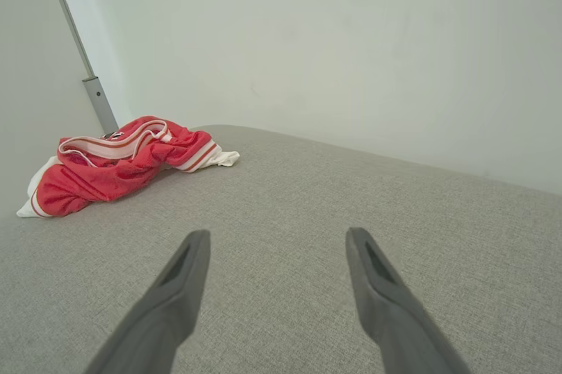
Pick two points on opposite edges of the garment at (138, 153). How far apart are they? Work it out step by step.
True span ≈ 22.4 cm
Edges: (27, 187), (208, 133)
Apparent span = √((208 - 27)² + (187 - 133)²) = 189 px
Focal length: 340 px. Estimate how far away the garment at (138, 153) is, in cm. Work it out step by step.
Depth = focal length × true span / apparent span = 340 × 22.4 / 189 = 40.3 cm
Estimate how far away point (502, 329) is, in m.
0.198
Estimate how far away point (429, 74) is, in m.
0.489
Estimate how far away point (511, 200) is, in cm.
30.8
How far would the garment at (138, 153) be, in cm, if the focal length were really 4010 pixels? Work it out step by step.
Depth = focal length × true span / apparent span = 4010 × 22.4 / 189 = 475.3 cm
